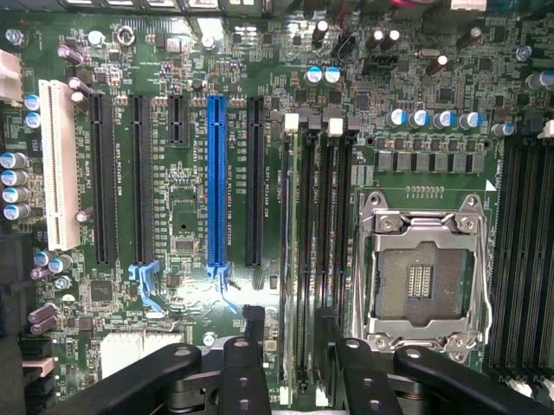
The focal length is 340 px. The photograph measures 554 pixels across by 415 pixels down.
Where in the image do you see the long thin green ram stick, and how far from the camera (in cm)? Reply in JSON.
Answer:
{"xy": [287, 260], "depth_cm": 19.5}

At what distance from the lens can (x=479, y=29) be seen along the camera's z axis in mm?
171

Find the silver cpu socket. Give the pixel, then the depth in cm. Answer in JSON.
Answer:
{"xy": [421, 269], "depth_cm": 19.6}

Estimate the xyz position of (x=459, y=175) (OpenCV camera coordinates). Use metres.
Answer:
(0.104, -0.020, 0.193)

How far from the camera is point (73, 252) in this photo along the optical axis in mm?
191

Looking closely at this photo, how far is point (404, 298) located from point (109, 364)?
17.2 cm

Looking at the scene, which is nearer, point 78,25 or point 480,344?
point 78,25

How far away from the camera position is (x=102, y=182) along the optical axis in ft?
0.59

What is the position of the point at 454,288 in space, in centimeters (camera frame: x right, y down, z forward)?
(10.4, 4.5, 19.8)

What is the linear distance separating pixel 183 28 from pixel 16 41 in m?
0.09

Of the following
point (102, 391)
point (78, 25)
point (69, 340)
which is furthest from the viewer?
point (69, 340)

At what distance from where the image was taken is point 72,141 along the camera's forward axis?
0.18 m

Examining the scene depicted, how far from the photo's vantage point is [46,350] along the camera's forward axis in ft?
0.64

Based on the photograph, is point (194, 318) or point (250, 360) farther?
point (194, 318)

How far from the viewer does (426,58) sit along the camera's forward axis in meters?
0.18

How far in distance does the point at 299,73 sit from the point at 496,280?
164mm

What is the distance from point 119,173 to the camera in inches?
7.35

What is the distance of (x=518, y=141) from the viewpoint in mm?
188

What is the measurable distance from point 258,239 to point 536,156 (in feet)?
0.53
